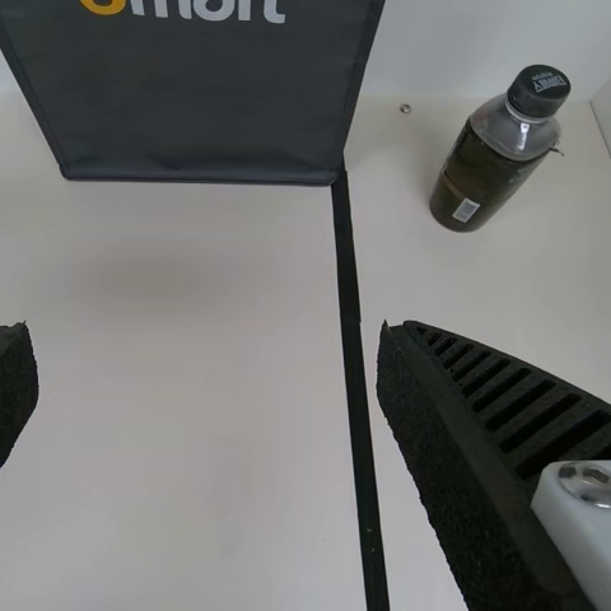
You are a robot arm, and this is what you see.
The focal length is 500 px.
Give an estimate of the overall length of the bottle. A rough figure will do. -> 0.16 m
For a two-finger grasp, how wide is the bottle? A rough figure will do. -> 0.07 m
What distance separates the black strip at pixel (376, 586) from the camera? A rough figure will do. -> 0.38 m
